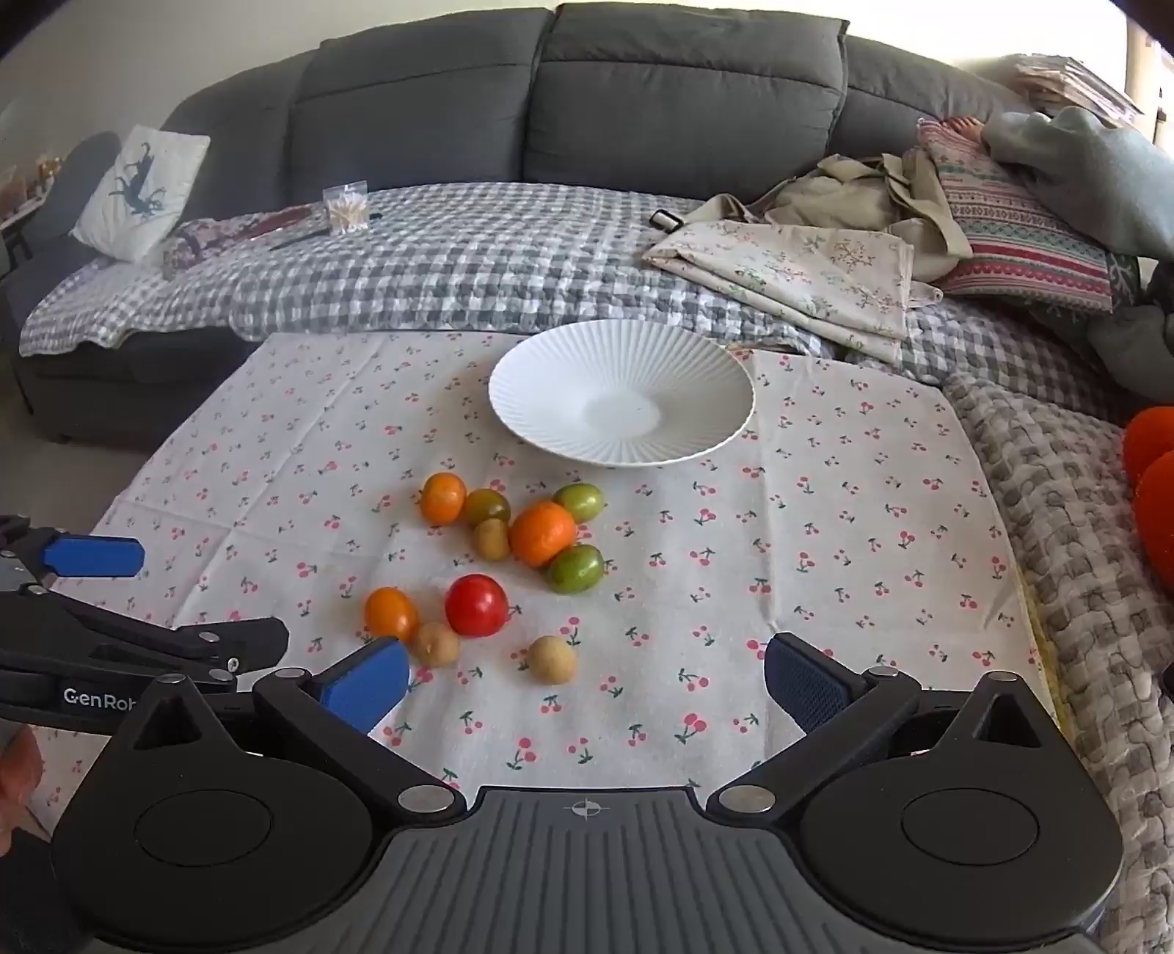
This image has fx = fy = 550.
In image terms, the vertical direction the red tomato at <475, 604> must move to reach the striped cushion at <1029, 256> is up.
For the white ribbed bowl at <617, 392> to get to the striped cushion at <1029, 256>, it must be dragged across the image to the right.
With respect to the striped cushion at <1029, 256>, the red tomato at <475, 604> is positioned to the left in the frame.
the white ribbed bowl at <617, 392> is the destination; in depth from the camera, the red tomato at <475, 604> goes farther
